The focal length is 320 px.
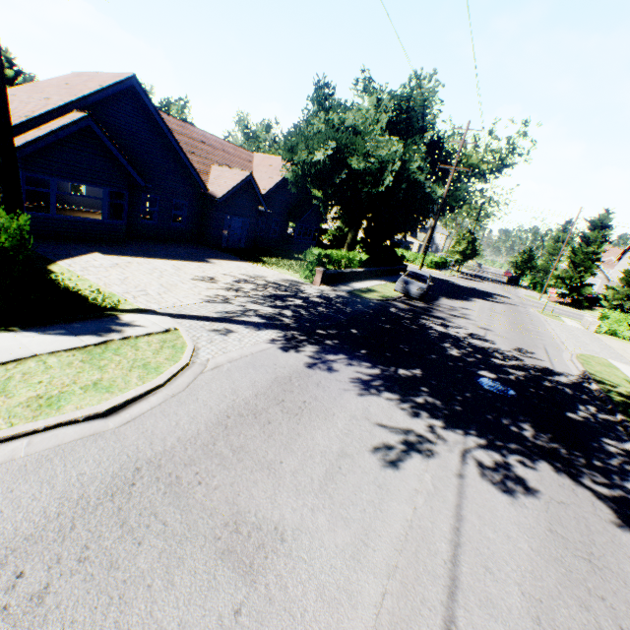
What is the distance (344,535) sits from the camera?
382 cm

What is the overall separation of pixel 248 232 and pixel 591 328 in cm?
2770

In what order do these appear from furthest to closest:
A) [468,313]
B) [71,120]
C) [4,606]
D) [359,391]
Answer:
[468,313] → [71,120] → [359,391] → [4,606]

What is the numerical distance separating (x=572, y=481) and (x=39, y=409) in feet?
29.5

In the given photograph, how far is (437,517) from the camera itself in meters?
4.39

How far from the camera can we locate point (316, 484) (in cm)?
444

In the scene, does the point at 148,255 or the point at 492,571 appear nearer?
the point at 492,571

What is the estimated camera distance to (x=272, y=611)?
2938 mm

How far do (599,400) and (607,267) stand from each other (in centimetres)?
8404

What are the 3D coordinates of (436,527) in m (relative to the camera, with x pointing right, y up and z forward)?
(1.63, -2.85, 4.23)

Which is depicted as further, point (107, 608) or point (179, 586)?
point (179, 586)

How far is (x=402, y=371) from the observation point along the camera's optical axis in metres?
8.88

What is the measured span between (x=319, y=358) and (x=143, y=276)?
7823 millimetres

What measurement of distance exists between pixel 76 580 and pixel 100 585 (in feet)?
0.72

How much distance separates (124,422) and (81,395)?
88 cm

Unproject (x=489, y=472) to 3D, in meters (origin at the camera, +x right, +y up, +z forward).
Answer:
(3.10, -2.79, 5.60)

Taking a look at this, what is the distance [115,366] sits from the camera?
5.83 m

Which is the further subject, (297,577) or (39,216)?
(39,216)

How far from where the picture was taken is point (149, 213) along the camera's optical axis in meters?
28.5

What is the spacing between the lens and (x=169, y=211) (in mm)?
19234

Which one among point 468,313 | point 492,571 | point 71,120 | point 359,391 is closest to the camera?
point 492,571

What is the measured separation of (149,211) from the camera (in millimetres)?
28391

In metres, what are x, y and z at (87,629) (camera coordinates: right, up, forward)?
(-1.83, -2.53, 2.53)
